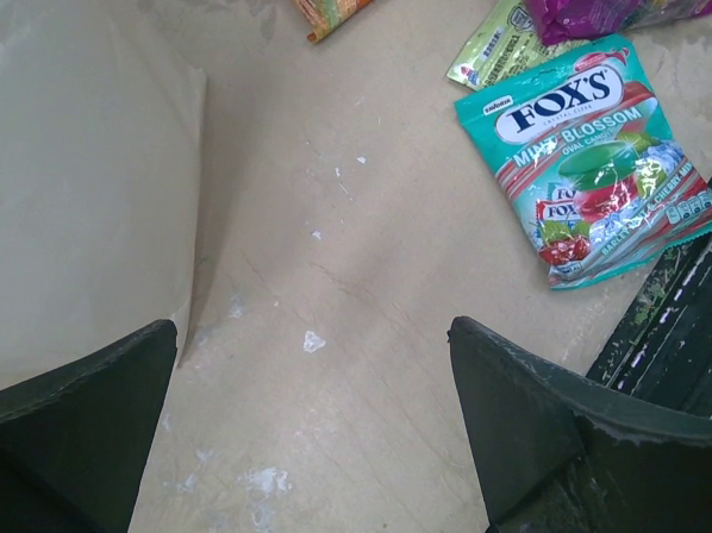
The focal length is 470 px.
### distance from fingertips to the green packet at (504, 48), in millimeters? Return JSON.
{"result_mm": 323}

